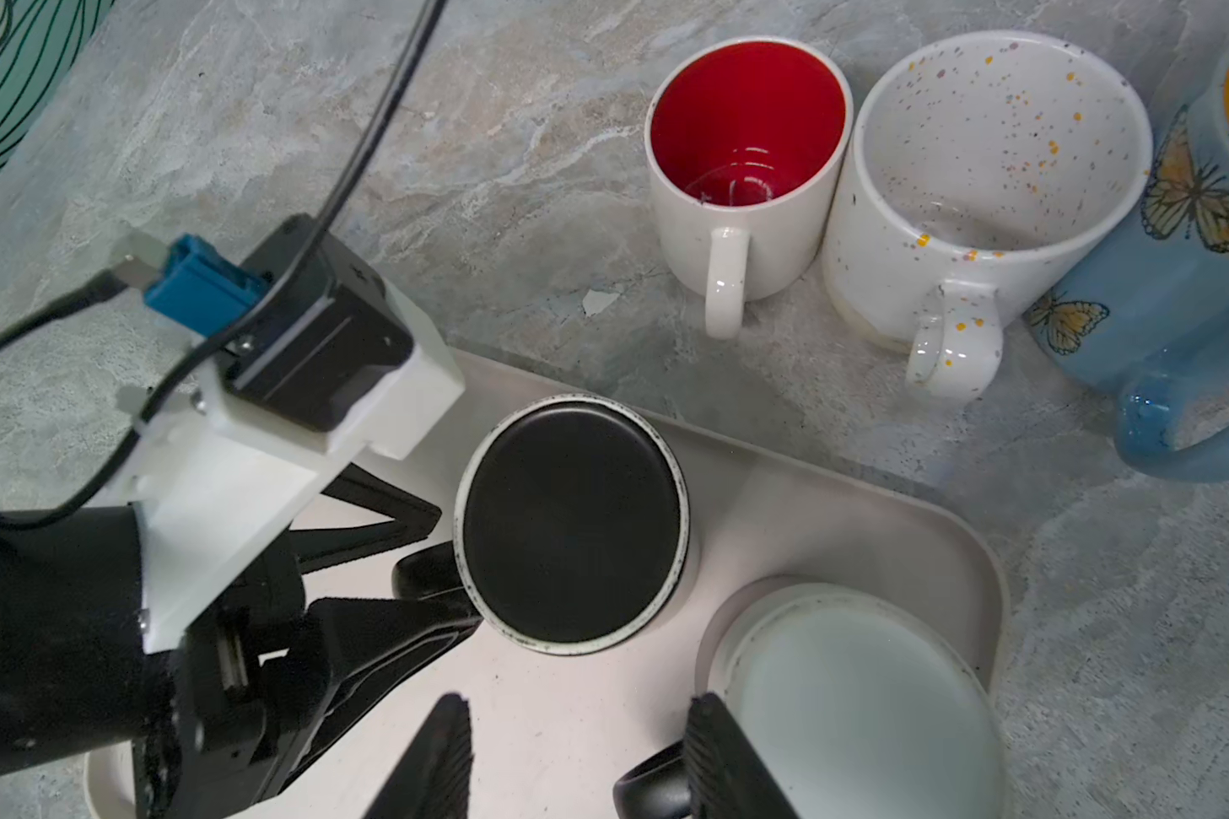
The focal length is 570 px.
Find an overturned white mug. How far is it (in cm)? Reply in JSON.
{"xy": [864, 735], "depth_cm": 14.4}
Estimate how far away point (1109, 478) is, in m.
0.239
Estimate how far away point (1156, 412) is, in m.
0.218
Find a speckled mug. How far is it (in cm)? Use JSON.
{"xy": [994, 155], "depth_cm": 24.7}
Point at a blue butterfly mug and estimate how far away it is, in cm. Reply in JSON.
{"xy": [1186, 269], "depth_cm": 18.0}
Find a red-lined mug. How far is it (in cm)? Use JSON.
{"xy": [750, 130], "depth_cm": 28.5}
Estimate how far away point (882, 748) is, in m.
0.142
